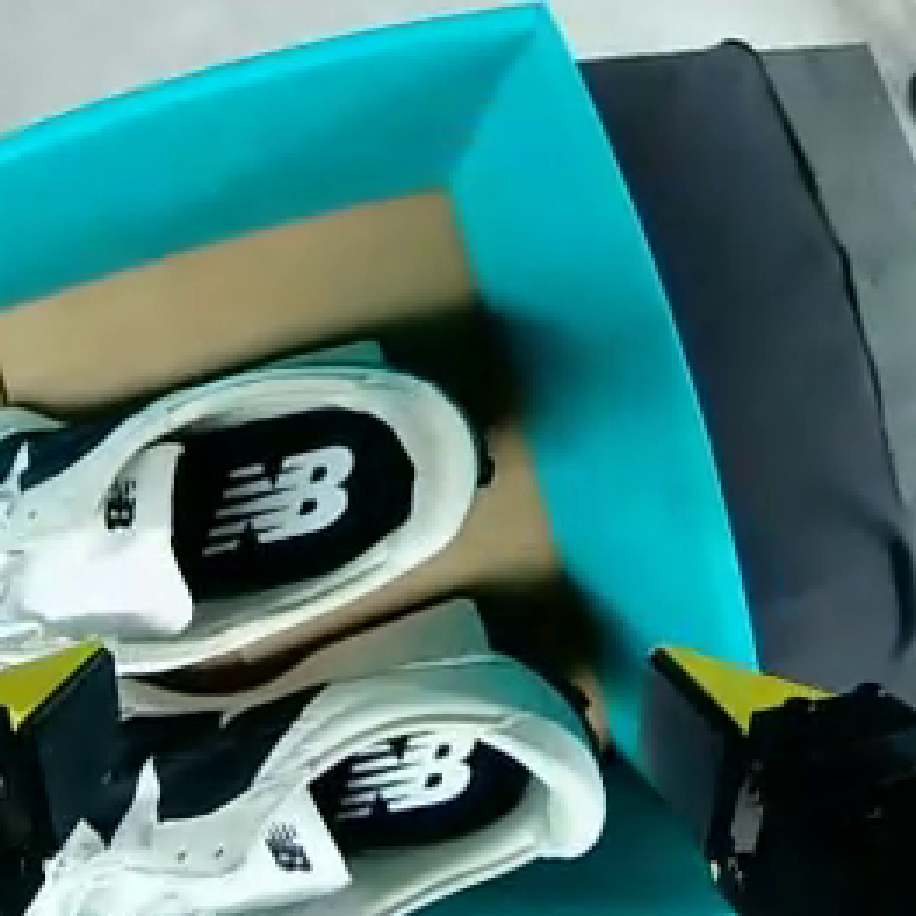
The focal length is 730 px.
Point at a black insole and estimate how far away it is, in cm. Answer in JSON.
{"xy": [287, 492], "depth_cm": 21.8}
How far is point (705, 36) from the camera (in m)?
1.216
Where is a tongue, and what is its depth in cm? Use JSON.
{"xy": [102, 576], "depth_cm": 19.2}
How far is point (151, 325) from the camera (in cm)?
29.4
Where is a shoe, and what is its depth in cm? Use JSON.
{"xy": [19, 569], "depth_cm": 19.3}
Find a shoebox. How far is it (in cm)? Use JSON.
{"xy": [405, 193], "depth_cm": 30.8}
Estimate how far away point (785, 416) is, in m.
0.338
